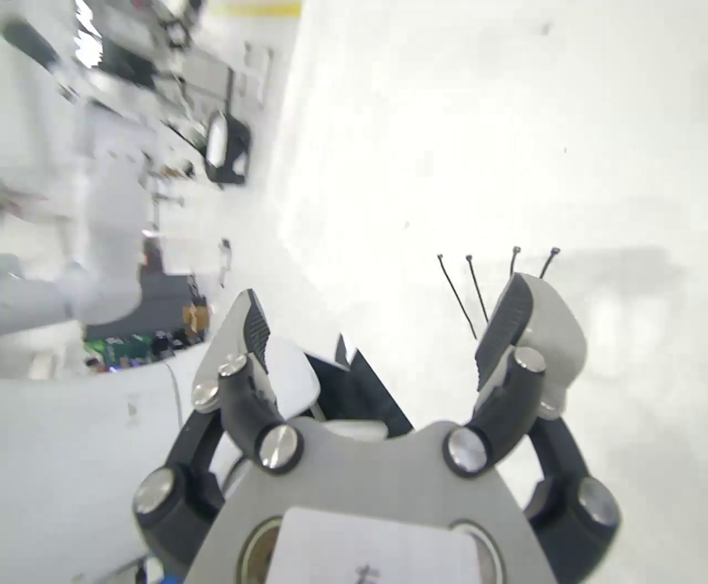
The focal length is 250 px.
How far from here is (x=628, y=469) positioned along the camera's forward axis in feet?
0.567

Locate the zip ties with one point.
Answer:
[477, 288]

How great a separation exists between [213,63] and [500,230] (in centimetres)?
370.3

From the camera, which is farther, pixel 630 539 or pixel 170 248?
pixel 170 248

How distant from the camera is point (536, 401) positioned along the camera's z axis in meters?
0.067

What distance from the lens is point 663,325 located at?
6.38 inches

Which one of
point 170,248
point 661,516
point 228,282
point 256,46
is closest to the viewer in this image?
point 661,516

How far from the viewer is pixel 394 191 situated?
12.87 inches

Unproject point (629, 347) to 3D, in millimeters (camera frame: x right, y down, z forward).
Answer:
(179, 52, 173)

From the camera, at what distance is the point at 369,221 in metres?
0.362

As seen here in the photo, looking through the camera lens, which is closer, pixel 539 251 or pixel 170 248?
pixel 539 251

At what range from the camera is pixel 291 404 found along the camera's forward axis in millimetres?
380

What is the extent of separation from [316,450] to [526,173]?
0.831 feet

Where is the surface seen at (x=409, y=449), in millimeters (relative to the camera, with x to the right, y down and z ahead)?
(8, 41, 57)

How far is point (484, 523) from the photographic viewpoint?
0.047 meters

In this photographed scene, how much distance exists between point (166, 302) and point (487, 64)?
4679 millimetres

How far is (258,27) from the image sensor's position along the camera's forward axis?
2.270 meters

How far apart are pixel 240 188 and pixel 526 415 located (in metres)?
3.186
